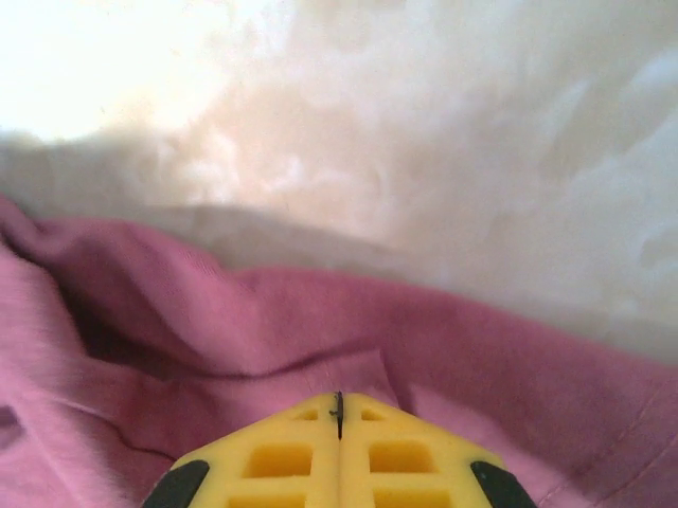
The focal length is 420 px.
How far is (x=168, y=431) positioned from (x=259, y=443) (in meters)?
0.052

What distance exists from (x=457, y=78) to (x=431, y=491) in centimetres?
8.6

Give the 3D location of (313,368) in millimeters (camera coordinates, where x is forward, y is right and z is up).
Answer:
(109, -7, -29)

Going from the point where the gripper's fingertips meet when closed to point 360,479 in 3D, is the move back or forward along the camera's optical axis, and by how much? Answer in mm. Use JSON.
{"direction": "back", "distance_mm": 34}

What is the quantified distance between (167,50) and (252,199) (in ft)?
0.163

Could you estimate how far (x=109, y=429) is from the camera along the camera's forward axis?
94 millimetres

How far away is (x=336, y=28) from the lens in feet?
0.340

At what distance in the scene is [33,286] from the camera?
0.093 m

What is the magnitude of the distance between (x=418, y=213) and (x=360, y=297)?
0.026 metres

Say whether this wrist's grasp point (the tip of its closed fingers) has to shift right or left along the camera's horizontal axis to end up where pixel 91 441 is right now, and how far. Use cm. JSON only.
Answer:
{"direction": "left", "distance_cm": 5.5}

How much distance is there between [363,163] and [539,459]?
0.278ft

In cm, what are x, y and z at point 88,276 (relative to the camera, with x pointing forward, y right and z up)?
(11.7, -7.1, -0.5)

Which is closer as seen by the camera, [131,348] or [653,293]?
[653,293]

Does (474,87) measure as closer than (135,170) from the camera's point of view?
Yes

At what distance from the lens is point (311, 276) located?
106 millimetres

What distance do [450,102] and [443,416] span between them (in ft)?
0.252

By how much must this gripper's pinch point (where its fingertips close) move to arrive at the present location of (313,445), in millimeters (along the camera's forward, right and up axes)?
(-24, -5, 4)

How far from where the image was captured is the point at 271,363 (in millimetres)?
110

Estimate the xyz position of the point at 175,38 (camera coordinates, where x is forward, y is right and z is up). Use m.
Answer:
(0.117, -0.046, 0.062)

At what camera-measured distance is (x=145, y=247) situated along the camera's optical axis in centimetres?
11.4

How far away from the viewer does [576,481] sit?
0.098m

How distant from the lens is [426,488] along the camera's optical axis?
0.058 meters

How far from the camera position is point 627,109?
88 millimetres

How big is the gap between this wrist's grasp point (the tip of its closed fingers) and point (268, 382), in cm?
2.8
